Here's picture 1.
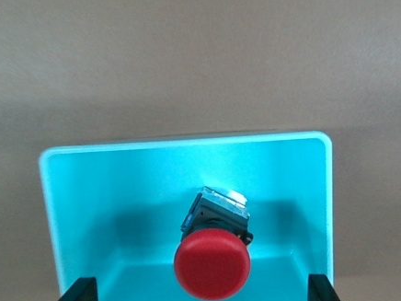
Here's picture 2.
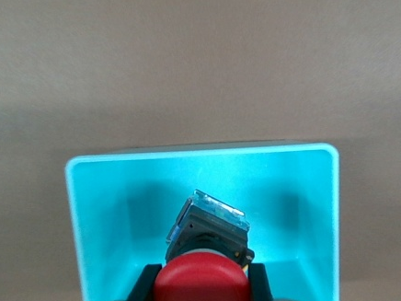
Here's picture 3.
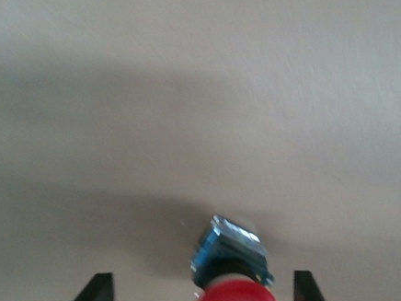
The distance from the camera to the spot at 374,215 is 21.8 cm.
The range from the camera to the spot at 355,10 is 19.3 cm.
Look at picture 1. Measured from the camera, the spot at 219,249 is 17.0 cm away.
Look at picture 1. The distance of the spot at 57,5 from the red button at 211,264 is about 18.7 cm.
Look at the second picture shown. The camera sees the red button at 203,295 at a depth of 13.1 cm.
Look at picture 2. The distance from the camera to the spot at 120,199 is 24.8 cm.
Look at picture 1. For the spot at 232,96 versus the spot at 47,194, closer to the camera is the spot at 47,194.
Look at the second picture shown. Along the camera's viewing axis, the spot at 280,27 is 23.3 cm out.
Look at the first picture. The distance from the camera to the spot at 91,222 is 21.9 cm.
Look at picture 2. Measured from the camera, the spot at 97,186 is 21.3 cm away.
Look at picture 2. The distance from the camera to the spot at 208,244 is 15.0 cm.
